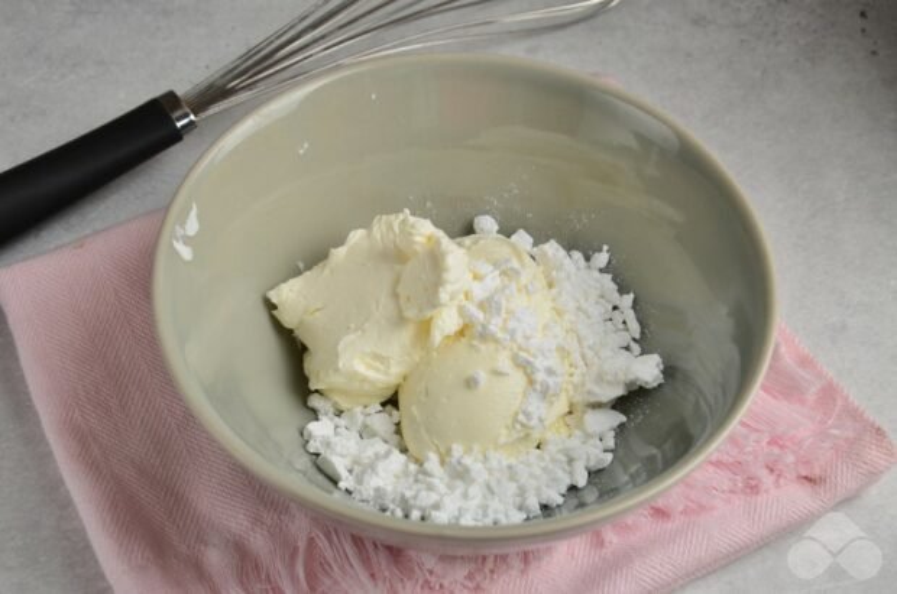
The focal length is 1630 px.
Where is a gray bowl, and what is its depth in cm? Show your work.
Pixel: (449, 181)
Opposite edges: (158, 246), (770, 272)
Span in the image = sqrt((770 - 158)^2 + (272 - 246)^2) = 613 px
Physical span ≈ 21.9 cm
Depth = focal length * physical span / span in the image = 1630 * 21.9 / 613 = 58.2 cm
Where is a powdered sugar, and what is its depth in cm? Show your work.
Pixel: (560, 383)
Opposite edges: (375, 508), (630, 294)
Span in the image = sqrt((630 - 375)^2 + (508 - 294)^2) = 333 px
Physical span ≈ 11.4 cm
Depth = focal length * physical span / span in the image = 1630 * 11.4 / 333 = 55.8 cm
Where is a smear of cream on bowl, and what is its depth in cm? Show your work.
Pixel: (187, 233)
Opposite edges: (181, 259), (196, 203)
Span in the image = sqrt((196 - 181)^2 + (259 - 203)^2) = 58 px
Physical span ≈ 2.0 cm
Depth = focal length * physical span / span in the image = 1630 * 2.0 / 58 = 56.2 cm
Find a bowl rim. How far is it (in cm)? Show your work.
Pixel: (452, 531)
Opposite edges: (156, 323), (773, 344)
Span in the image = sqrt((773 - 156)^2 + (344 - 323)^2) = 617 px
Physical span ≈ 18.8 cm
Depth = focal length * physical span / span in the image = 1630 * 18.8 / 617 = 49.7 cm
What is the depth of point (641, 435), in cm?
56.4
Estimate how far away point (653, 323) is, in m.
0.591
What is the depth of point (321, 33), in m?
0.707
